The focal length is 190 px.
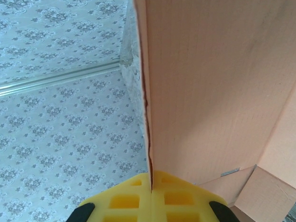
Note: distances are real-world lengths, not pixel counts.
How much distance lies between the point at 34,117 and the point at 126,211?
0.755m

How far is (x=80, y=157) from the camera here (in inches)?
27.36

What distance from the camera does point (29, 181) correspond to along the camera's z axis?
0.644 meters

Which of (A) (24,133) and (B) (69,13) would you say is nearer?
(B) (69,13)

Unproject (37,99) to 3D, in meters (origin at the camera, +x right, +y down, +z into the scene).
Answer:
(-0.421, -0.044, 0.702)

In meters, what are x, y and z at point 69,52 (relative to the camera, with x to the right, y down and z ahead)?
(-0.259, -0.193, 0.609)

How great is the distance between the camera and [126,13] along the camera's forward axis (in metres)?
0.476

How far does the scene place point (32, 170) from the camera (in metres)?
0.654

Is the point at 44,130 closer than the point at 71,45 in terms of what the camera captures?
No

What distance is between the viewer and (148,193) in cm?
6.9

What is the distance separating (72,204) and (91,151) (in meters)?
0.195

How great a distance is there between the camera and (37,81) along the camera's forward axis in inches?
27.49

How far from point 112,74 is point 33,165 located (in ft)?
1.496

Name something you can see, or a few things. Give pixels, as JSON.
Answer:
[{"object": "box wall", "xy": [219, 82]}]

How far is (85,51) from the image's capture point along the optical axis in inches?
24.99

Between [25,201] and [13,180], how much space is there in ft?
0.276

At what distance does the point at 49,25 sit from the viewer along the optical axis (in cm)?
46.1

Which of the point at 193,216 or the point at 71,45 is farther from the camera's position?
the point at 71,45
